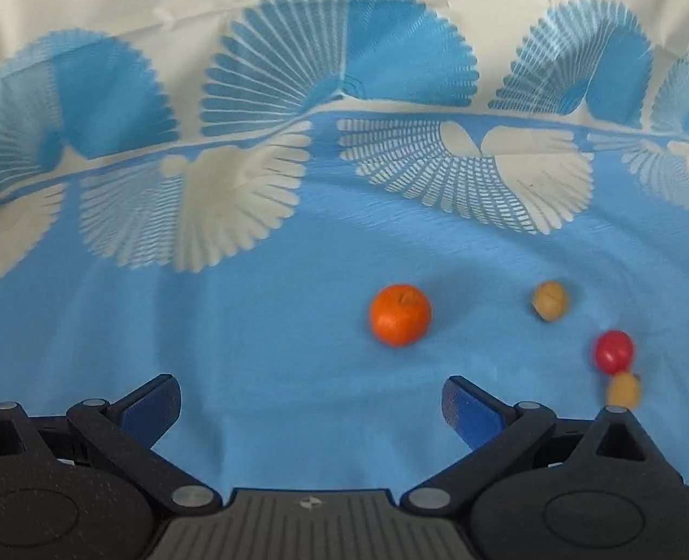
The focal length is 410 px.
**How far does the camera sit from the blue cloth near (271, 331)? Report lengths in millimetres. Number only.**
262

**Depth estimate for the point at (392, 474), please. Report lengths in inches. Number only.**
7.9

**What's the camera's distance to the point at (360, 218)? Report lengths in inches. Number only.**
12.4

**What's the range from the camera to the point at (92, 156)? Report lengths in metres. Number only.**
0.364

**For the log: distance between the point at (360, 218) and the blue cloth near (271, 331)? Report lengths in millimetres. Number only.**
116

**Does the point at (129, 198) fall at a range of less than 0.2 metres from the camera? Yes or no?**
No.

